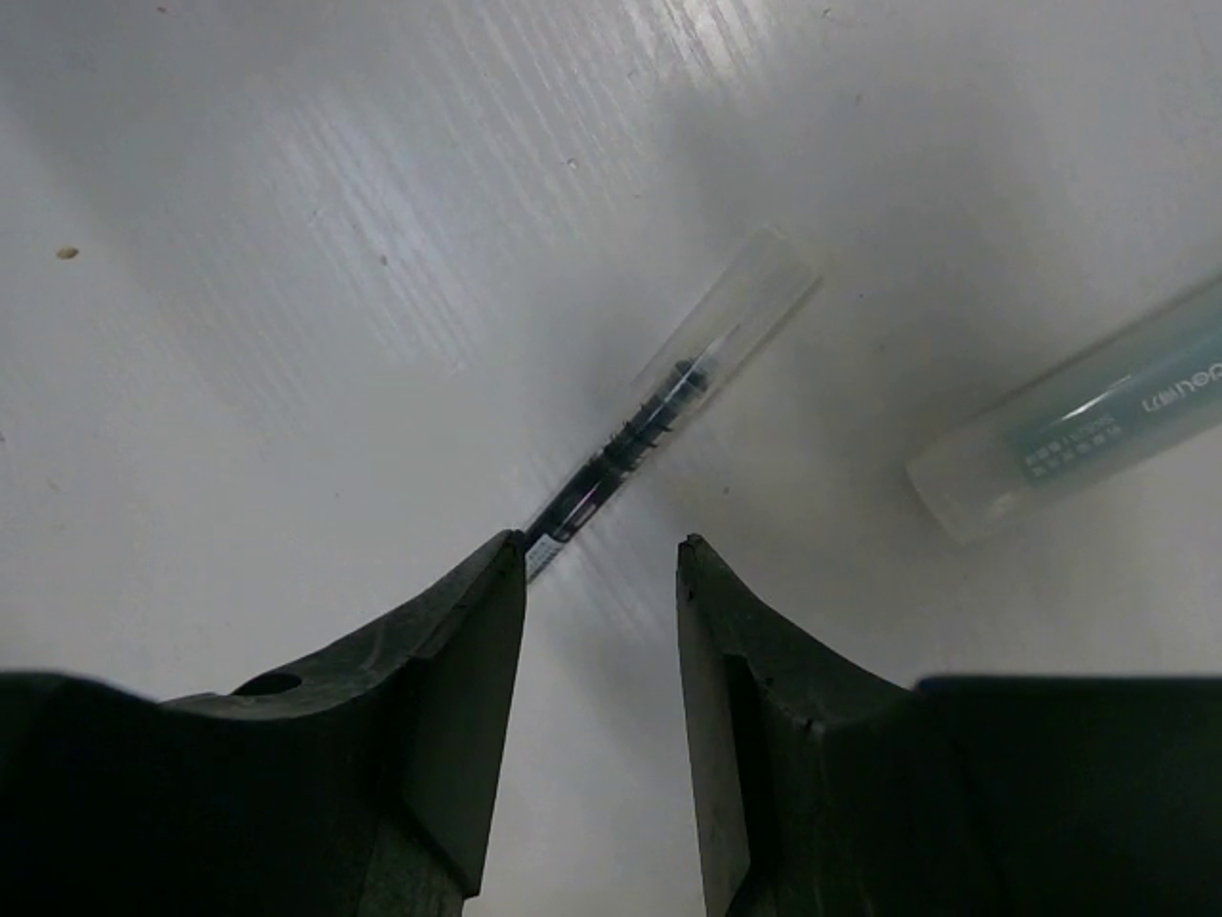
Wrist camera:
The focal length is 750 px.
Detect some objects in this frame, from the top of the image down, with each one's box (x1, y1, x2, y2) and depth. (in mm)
- clear plastic tube: [525, 229, 821, 581]; 152 mm
- clear plastic tube: [909, 281, 1222, 543]; 137 mm

